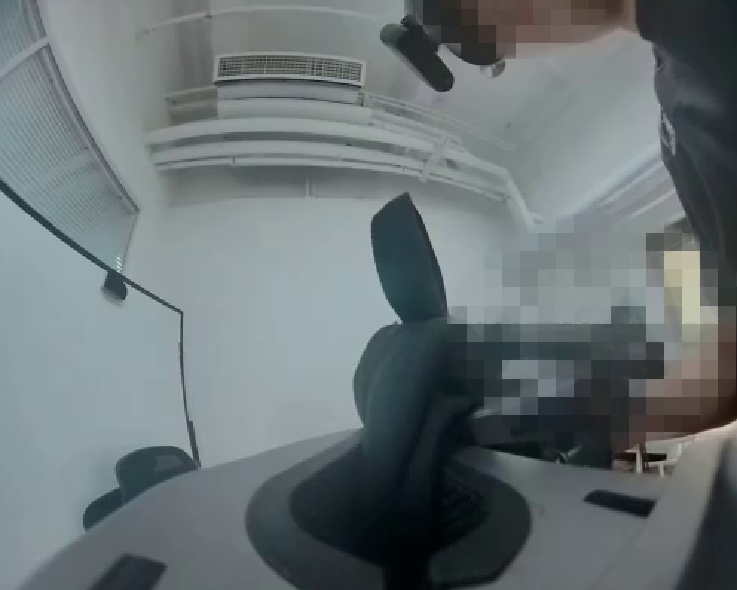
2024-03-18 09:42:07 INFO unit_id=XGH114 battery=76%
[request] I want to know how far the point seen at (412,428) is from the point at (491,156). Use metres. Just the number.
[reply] 2.64
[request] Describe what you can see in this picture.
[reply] This is a wide-angle view of a pale room, with a dark upright object in the middle above a grey surface. Part of a person in dark clothing is at the right, next to a pixelated area. There is a slatted window covering at the upper left and a dark chair at the lower left.
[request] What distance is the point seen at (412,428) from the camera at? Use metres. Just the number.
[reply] 0.08
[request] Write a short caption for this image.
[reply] Fisheye view of a white-walled room
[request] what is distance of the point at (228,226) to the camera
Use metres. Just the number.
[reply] 1.48
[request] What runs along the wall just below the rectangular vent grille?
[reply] White pipes
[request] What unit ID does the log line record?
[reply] The unit ID recorded is XGH114.
